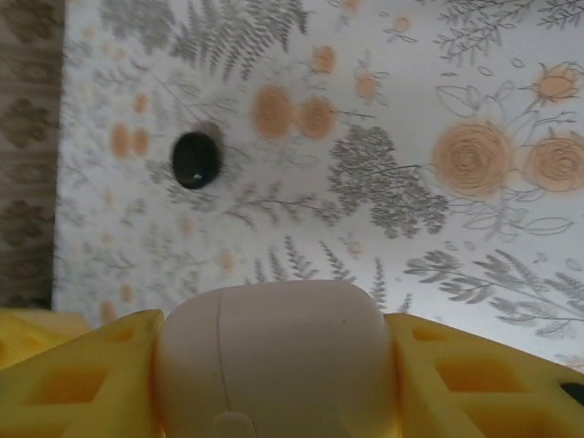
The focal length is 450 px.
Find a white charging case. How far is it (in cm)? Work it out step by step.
Position in the image: (266, 331)
Edges: (157, 360), (392, 360)
Span in pixels = 392 - 157 = 235 px
True span ≈ 3.9 cm
Distance = focal length · true span / span in pixels = 450 · 3.9 / 235 = 7.5 cm
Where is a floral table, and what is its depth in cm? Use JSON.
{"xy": [449, 63], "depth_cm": 24.7}
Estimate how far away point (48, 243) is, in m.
0.66
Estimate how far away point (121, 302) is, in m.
0.49
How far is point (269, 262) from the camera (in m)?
0.34
